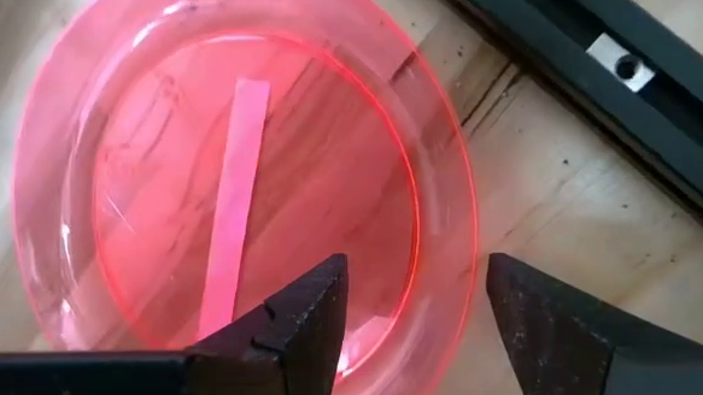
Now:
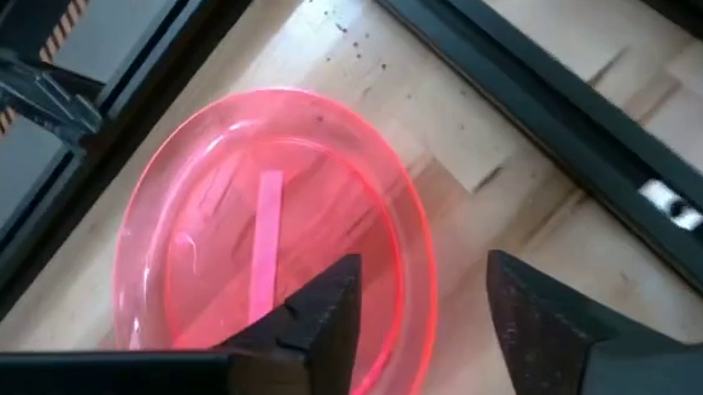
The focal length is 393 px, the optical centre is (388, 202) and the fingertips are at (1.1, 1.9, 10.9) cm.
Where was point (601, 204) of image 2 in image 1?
[539, 76]
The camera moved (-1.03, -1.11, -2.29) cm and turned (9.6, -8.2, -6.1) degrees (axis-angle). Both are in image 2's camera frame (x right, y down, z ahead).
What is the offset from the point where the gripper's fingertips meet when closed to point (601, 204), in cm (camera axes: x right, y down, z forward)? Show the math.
In image 1: (539, 76)
Lens distortion: small
Without the rotation = (539, 76) rotated by (-9.6, 8.2, 6.1) degrees = (611, 159)
Parallax in y = 159 − 204 = -45 px
Pixels from centre = 159 − 202 = -43 px
Depth = (focal length × move down − pixels from centre × move ahead) ÷ parallax = (393 × (-1.11) − (-43) × (-2.29)) ÷ (-45) = (-436.23 − 98.47) ÷ (-45) = -534.7 ÷ (-45) = 11.9 cm
Right of the camera = (x − centre x) × depth ÷ focal length = (601 − 388) × 11.9 ÷ 393 = 6.4 cm
Down from the camera = (y − centre y) × depth ÷ focal length = (204 − 202) × 11.9 ÷ 393 = 0.1 cm
Offset = (right, down, depth) − fingertips = (6.4, 0.1, 11.9) − (1.1, 1.9, 10.9) = (5.3, -1.8, 1.0) cm
Between the fingers? no
